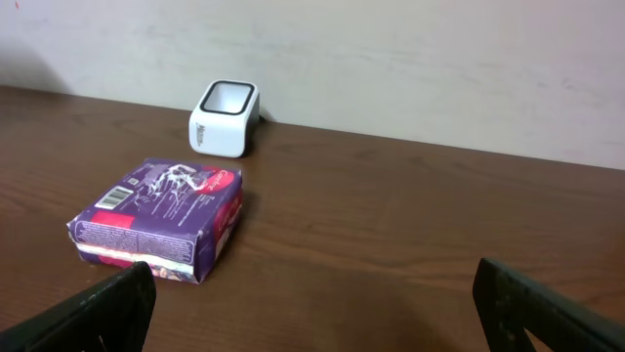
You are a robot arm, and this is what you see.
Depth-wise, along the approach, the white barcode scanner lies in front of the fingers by 37.6 cm.
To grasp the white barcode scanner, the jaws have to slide left.
